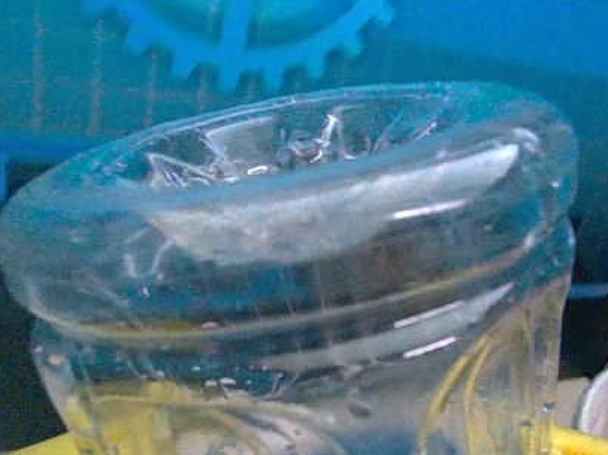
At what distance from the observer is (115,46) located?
1.372ft

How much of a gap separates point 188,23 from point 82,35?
0.073 metres

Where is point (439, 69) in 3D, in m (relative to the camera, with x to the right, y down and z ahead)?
(0.120, -0.140, 0.507)

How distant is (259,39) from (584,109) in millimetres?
348

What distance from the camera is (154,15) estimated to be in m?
0.417

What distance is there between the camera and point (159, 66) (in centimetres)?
43.3

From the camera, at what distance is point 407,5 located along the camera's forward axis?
47.3 cm

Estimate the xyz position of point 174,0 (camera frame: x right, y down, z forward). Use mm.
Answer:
(-91, -160, 417)

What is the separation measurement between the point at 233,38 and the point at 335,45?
0.271ft

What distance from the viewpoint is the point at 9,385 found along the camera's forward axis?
50.1cm

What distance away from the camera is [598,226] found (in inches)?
25.94

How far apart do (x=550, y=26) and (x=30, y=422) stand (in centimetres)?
58.9

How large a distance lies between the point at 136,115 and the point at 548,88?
38.3cm

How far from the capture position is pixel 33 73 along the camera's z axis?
408mm

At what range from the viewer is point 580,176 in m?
0.615

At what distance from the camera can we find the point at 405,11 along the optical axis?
475mm

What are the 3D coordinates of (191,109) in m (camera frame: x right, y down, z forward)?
(-0.086, -0.091, 0.455)
